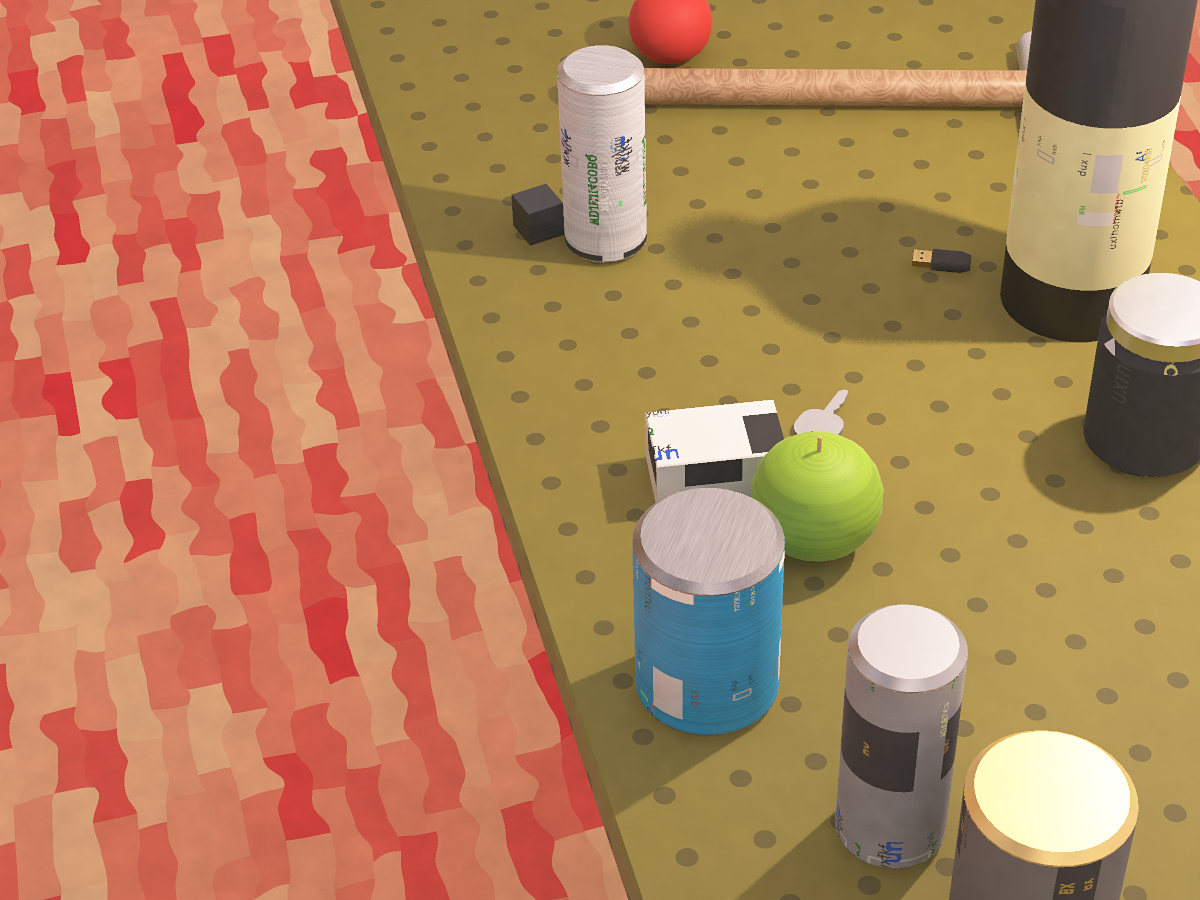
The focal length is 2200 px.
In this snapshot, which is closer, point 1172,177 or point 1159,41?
point 1159,41

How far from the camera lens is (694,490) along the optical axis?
1.088 metres

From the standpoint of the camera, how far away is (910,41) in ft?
5.235

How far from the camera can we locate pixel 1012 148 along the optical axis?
1.492 meters

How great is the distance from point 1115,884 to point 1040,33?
50.7 cm

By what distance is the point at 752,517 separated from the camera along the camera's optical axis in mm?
1073

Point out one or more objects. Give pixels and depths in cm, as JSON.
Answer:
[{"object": "USB stick", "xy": [942, 260], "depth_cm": 138.8}, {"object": "key", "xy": [823, 417], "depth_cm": 128.7}]

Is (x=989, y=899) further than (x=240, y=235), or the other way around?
(x=240, y=235)

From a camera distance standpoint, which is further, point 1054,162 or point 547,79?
point 547,79

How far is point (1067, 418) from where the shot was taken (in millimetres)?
1286

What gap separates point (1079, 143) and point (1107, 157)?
0.059 feet

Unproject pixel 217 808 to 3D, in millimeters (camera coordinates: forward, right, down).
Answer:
(2134, -372, 348)

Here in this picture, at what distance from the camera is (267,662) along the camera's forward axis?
7.464 feet

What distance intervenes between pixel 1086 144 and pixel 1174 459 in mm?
185

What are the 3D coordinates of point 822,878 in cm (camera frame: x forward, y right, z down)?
(104.6, 10.6, 20.4)

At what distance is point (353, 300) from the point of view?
2722 mm

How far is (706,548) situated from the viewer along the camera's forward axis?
1058 millimetres

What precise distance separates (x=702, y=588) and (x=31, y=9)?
2.500 meters
